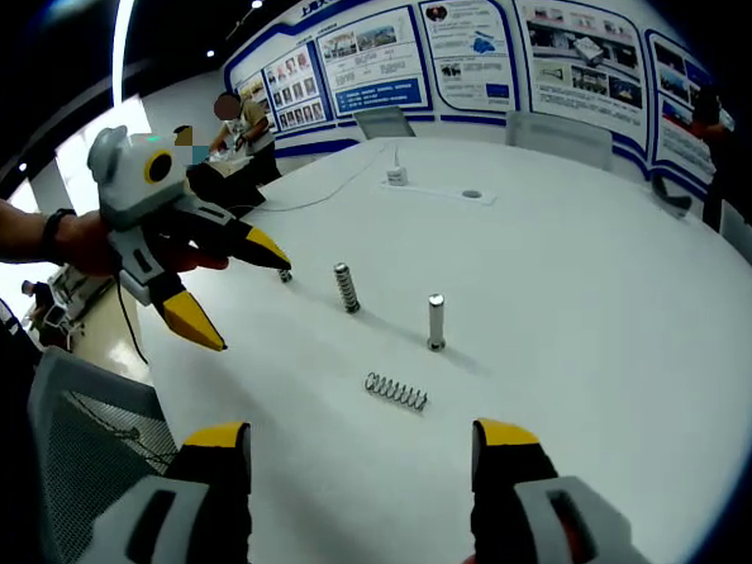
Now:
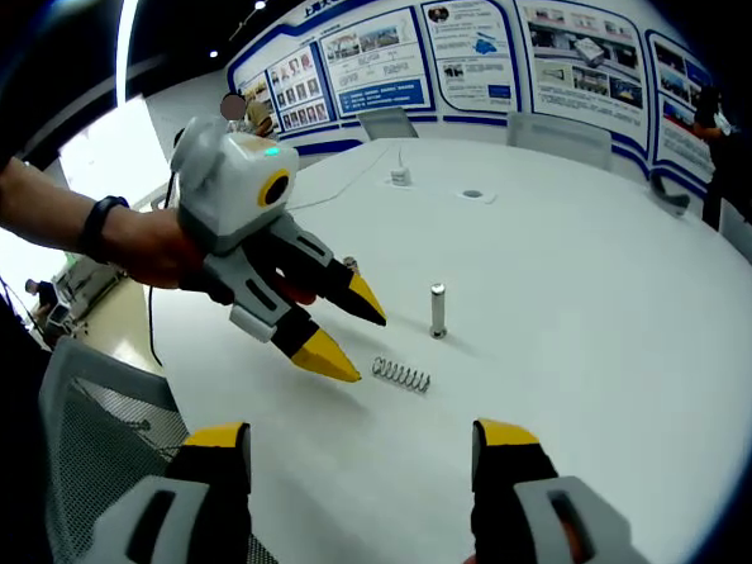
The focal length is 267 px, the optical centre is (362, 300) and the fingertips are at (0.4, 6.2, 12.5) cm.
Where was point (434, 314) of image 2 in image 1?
[432, 326]
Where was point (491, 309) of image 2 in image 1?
[492, 319]
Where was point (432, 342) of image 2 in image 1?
[429, 356]
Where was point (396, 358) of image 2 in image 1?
[391, 373]
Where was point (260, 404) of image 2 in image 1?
[251, 416]
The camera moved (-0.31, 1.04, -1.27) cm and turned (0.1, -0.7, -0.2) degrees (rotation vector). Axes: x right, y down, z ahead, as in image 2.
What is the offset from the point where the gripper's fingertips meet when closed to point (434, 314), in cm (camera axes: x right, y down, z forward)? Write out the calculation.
In image 1: (432, 326)
Lens distortion: small
Without the rotation = (432, 326) rotated by (-0.1, 0.7, 0.2) degrees = (435, 327)
Shift in y = 327 - 314 = 13 px
Pixels from centre = 327 - 300 = 27 px
Depth = (focal length · move down - pixels from centre · move ahead) / shift = (267 · 1.04 - 27 · (-1.27)) / 13 = (277.68 - (-34.29)) / 13 = 311.97 / 13 = 24.0 cm
Right of the camera ≈ 6.7 cm
Down from the camera ≈ 1.3 cm
From the fingertips = (right, down, depth) - fingertips = (6.7, 1.3, 24.0) - (0.4, 6.2, 12.5) = (6.3, -4.9, 11.5) cm
If I closed now, would that point be between the fingertips? no
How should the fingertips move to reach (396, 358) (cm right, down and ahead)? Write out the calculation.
In image 1: (391, 373)
Lens distortion: too large to triangulate
Depth by eye ≈ 24.1 cm
Right of the camera = (x - centre x) · depth / focal length = (396 - 362) · 24.1 / 267 = 3.1 cm
Down from the camera = (y - centre y) · depth / focal length = (358 - 300) · 24.1 / 267 = 5.2 cm
From the fingertips = (right, down, depth) - fingertips = (3.1, 5.2, 24.1) - (0.4, 6.2, 12.5) = (2.7, -1.0, 11.6) cm
If I closed now, would that point be between the fingertips? no
